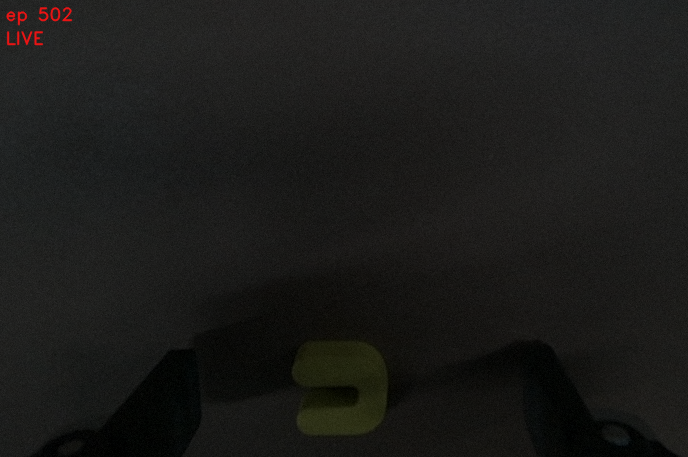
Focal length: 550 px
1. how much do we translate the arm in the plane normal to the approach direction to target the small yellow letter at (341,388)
left: 0.2 in and down: 0.1 in
